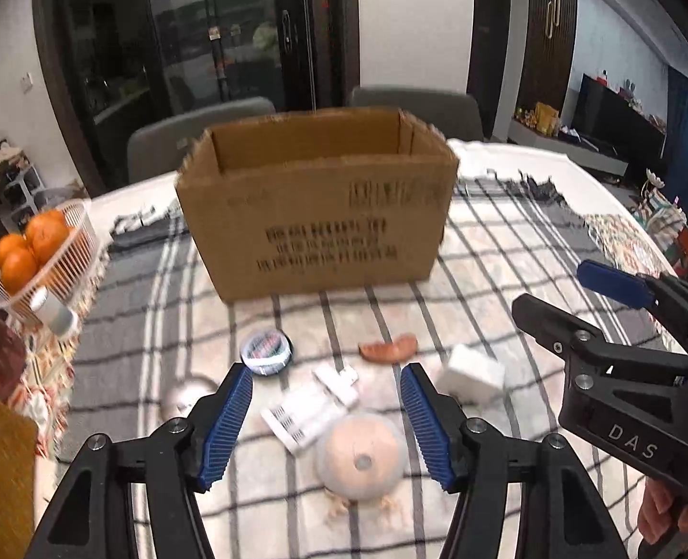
Note to self: check how much farther the spot at (x=317, y=151) is from the camera than the cardboard box located at (x=315, y=218). Reply in plain English.
Seen from the camera, the spot at (x=317, y=151) lies further off than the cardboard box located at (x=315, y=218) by about 3.8 inches.
Which one's further back, the spot at (x=266, y=110) or the spot at (x=201, y=67)? Reply in plain English.
As for the spot at (x=266, y=110) and the spot at (x=201, y=67), the farther away is the spot at (x=201, y=67).
How far off is the cardboard box located at (x=315, y=218) from the spot at (x=317, y=151)? Reply in plain English.
The straight-line distance between the spot at (x=317, y=151) and the cardboard box located at (x=315, y=218) is 5.7 inches.
closest to cam between the spot at (x=550, y=397) and the spot at (x=283, y=106)? Reply in plain English.
Between the spot at (x=550, y=397) and the spot at (x=283, y=106), the lens is nearest to the spot at (x=550, y=397).
Give an estimate of the distance between the spot at (x=550, y=397) and the spot at (x=201, y=67). Reply in plain English.
The straight-line distance between the spot at (x=550, y=397) and the spot at (x=201, y=67) is 65.0 inches.
Give me the range from the camera to the spot at (x=496, y=116). Reply in plain English.
The distance from the camera to the spot at (x=496, y=116) is 94.0 inches.
I'd like the distance from the camera to the spot at (x=240, y=276). Reply in plain English.
The camera sees the spot at (x=240, y=276) at a depth of 10.8 inches.
